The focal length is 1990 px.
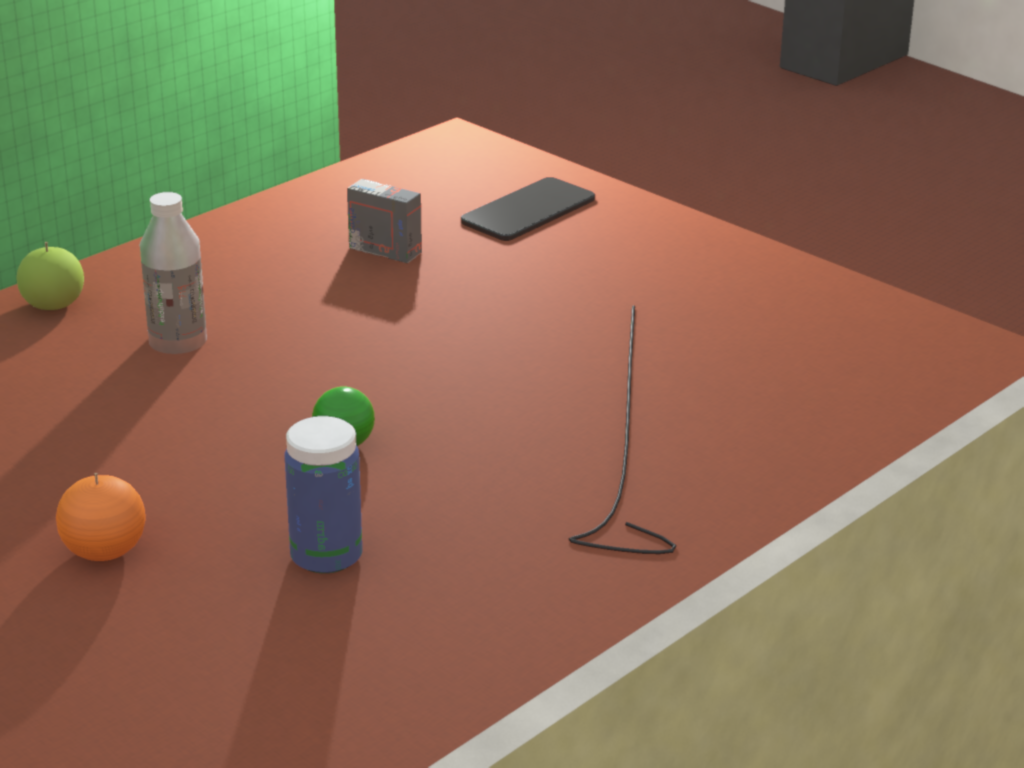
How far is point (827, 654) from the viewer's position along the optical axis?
3.766ft

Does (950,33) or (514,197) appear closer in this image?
(514,197)

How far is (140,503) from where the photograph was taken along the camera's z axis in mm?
1651

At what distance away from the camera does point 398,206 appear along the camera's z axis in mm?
2119

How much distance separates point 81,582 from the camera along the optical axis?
1634 mm

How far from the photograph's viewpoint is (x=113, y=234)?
248.4cm

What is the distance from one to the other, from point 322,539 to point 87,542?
19.2 cm

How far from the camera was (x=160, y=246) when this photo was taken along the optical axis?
6.286 feet

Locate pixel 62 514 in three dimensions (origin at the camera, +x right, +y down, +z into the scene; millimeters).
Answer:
(-369, 107, 1632)

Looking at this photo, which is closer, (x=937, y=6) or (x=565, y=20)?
(x=937, y=6)

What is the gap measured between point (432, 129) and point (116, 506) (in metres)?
0.969

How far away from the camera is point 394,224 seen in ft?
6.996

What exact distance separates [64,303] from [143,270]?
13.6cm

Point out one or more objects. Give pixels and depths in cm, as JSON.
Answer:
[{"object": "bottle", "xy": [172, 279], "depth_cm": 192.9}, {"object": "jar", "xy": [323, 494], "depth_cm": 160.1}]

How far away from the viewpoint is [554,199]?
2275 mm

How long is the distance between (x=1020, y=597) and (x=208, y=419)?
2.715 feet

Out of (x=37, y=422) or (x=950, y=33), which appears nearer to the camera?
(x=37, y=422)

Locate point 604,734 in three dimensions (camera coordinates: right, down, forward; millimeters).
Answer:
(46, 176, 997)
